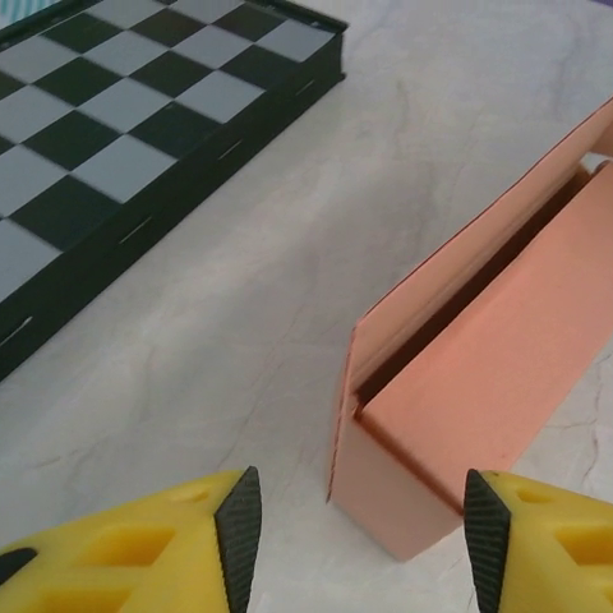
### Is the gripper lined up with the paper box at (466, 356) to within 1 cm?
No.

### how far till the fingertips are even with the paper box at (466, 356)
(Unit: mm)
58 mm.

